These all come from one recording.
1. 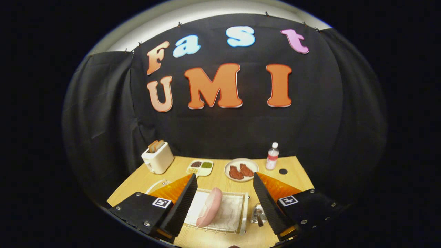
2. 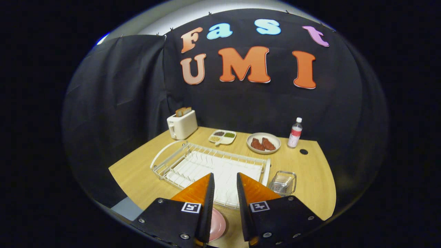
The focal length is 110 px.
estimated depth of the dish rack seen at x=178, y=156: 0.507 m
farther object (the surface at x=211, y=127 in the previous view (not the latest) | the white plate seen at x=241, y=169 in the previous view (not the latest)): the surface at x=211, y=127 in the previous view (not the latest)
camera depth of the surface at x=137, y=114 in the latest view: 0.817 m
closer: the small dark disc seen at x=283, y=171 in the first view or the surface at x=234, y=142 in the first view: the small dark disc seen at x=283, y=171 in the first view
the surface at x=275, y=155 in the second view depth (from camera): 0.497 m
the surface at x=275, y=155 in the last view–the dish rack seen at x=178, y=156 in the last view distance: 0.472 m
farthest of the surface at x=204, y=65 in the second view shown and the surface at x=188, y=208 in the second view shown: the surface at x=204, y=65 in the second view shown
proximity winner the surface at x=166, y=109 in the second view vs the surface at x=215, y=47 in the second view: the surface at x=215, y=47 in the second view
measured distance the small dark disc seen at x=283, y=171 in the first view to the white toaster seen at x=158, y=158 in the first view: 0.710 m
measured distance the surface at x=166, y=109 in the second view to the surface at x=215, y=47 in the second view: 0.803 m
